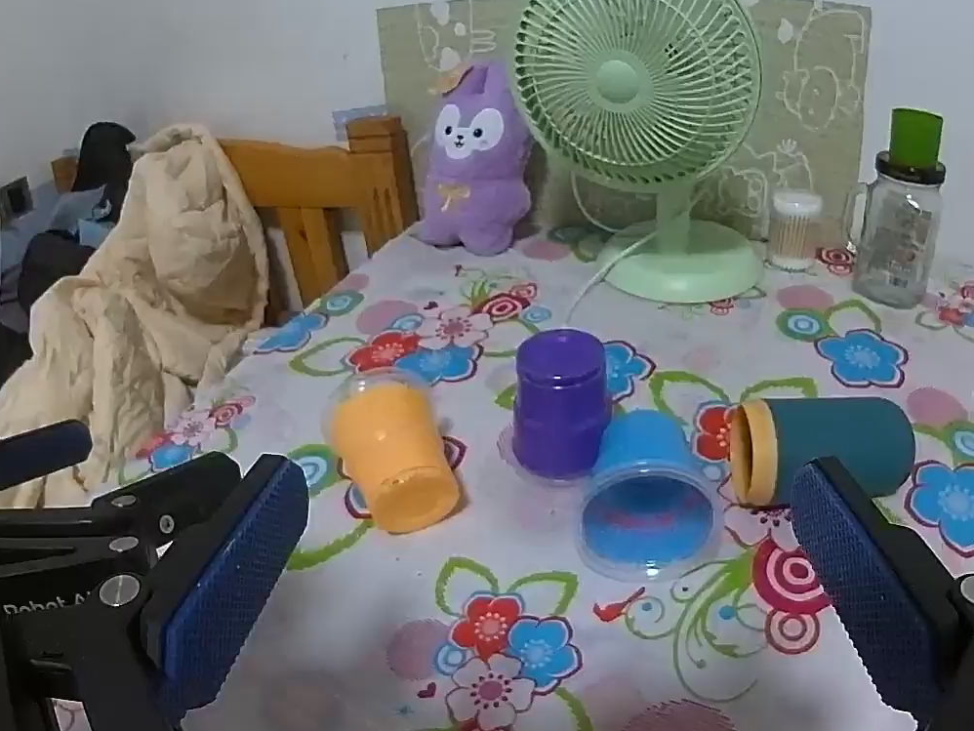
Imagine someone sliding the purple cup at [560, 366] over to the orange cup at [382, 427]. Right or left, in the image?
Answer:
Left.
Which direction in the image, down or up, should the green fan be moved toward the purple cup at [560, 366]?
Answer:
Down.
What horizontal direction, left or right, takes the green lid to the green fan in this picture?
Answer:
Left.
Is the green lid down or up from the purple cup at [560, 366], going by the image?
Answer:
Up.
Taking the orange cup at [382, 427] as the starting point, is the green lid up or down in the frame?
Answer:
Up.
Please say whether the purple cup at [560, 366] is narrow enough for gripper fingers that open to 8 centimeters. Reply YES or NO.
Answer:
YES.
